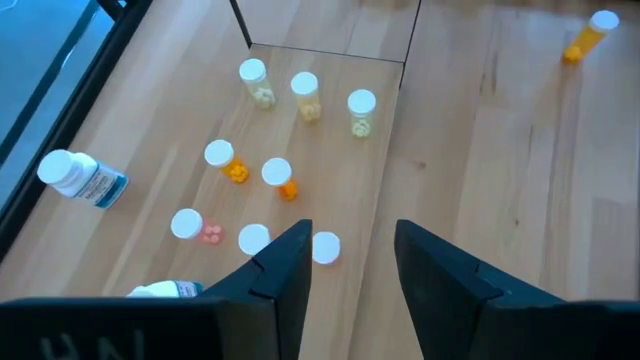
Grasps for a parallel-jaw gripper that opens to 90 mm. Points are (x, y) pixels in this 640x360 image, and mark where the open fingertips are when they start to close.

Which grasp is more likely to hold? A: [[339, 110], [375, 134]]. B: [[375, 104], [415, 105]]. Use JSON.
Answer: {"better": "A", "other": "finger_hits_object"}

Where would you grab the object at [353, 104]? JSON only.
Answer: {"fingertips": [[338, 116], [383, 117]]}

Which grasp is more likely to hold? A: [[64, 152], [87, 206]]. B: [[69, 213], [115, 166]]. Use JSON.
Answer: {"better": "A", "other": "slips"}

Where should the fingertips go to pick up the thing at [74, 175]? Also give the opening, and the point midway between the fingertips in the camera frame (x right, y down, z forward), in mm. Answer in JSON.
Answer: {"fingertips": [[55, 199], [102, 154]], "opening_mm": 70, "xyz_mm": [-285, -8, 374]}

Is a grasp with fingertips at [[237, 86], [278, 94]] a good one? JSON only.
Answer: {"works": true}

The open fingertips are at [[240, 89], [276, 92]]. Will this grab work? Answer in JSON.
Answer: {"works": true}

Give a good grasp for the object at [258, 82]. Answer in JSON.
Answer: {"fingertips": [[239, 95], [279, 78]]}

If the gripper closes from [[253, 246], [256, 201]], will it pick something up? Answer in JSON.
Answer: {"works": false, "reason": "misses"}

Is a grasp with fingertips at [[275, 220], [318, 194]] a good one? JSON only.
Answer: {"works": false, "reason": "slips"}

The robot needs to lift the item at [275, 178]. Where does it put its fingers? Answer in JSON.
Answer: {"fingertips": [[261, 195], [303, 170]]}

